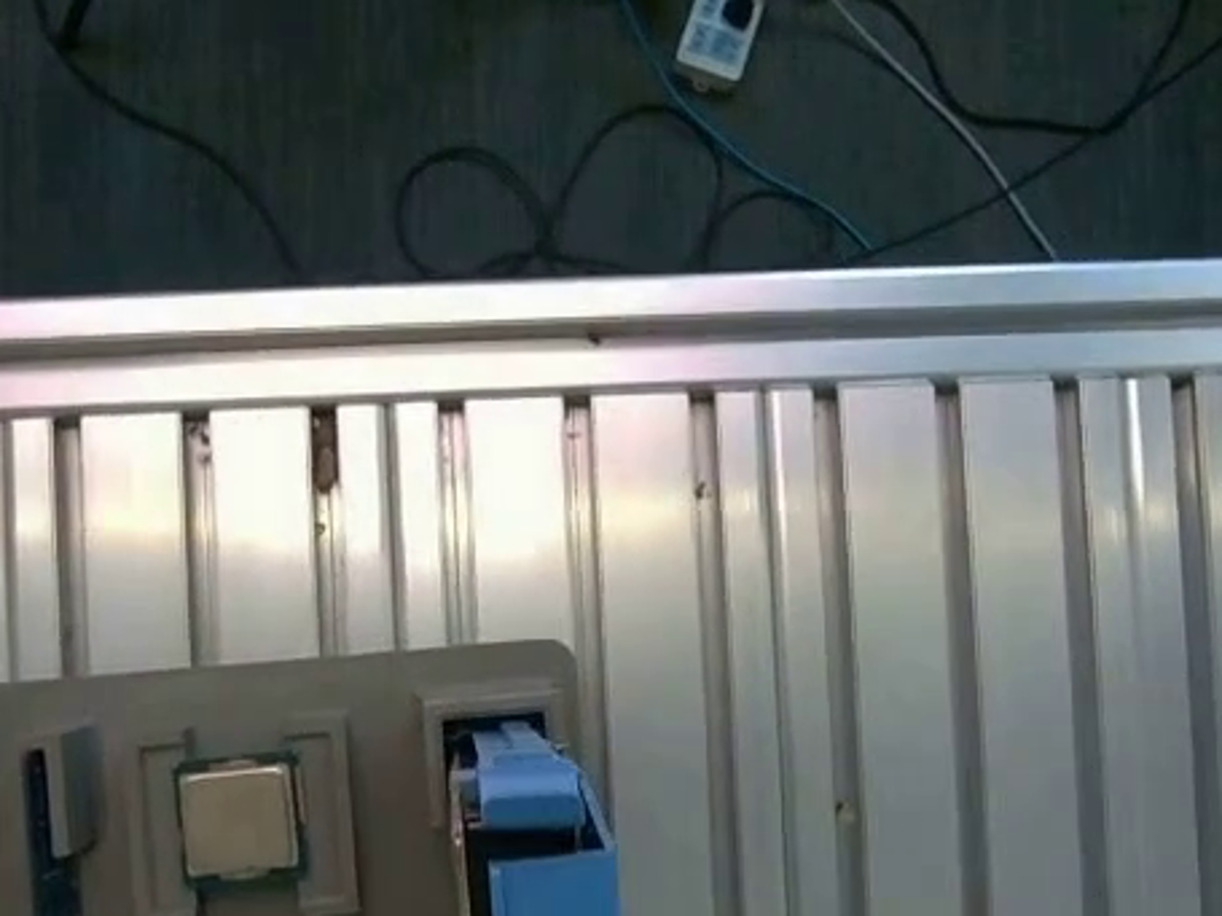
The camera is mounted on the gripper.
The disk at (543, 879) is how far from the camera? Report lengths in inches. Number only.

6.8

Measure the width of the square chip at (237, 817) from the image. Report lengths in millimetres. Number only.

33

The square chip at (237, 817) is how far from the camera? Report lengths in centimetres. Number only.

30.8

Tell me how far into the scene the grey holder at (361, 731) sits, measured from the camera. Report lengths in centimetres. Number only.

32.1

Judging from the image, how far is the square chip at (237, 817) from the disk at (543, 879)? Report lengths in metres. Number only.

0.159

